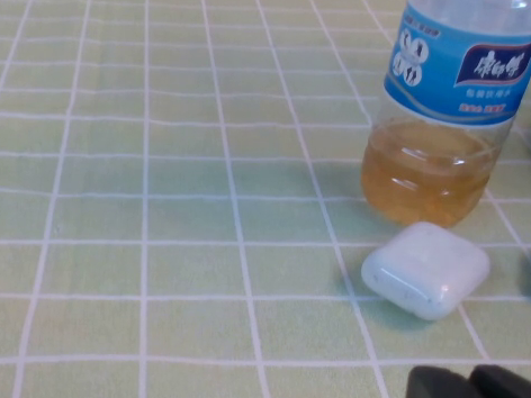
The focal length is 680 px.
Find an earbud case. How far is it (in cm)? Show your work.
Pixel: (424, 270)
Edges: (384, 245), (470, 294)
Size in the image = sqrt((470 - 384)^2 + (294 - 245)^2) = 99 px
True size ≈ 4.1 cm
Distance from the camera = focal length * true size / size in the image = 680 * 4.1 / 99 = 28.2 cm
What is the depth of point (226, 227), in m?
0.34
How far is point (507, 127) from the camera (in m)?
0.32
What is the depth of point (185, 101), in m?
0.44
